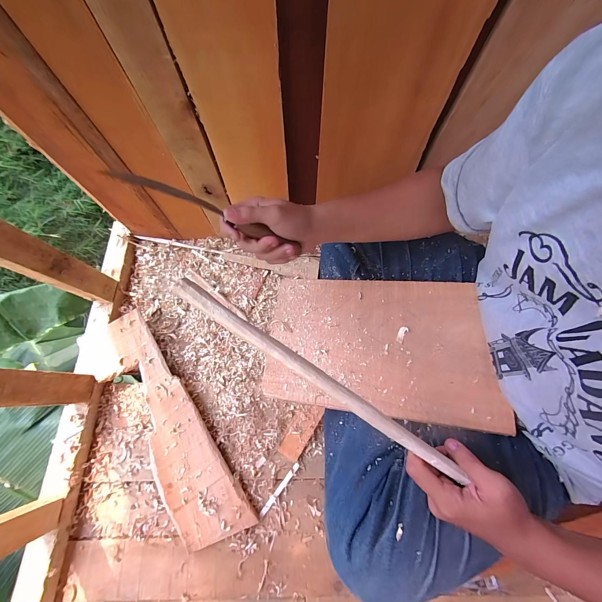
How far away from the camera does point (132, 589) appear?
0.453m

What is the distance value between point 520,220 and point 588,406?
6.54 inches

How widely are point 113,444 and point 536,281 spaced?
0.712m

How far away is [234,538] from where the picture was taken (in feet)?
1.561

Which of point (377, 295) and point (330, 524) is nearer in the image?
point (330, 524)

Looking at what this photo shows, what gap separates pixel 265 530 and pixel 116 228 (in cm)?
70.2

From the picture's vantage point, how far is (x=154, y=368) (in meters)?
0.535

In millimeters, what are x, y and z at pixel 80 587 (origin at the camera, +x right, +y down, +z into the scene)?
(-373, 483, 457)

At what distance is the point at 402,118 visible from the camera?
0.378 meters

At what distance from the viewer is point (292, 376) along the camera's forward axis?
1.318 feet

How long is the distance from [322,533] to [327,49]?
0.731m

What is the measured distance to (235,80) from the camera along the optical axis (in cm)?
32.6

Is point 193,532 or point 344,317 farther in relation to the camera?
point 193,532

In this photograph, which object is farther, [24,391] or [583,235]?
[24,391]

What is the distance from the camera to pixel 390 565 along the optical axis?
0.878 feet

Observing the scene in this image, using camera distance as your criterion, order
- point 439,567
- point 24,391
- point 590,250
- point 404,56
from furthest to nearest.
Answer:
point 24,391
point 404,56
point 439,567
point 590,250

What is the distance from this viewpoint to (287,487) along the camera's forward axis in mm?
508

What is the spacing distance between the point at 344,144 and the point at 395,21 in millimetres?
136

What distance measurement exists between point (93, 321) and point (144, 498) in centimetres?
36.2

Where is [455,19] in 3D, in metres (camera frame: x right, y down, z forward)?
(0.165, -0.302, 0.290)

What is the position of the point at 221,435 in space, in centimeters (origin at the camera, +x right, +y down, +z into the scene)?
(-15.7, 26.3, 53.0)

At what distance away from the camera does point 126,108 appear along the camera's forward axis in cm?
35.4

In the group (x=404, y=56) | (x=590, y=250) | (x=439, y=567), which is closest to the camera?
(x=590, y=250)
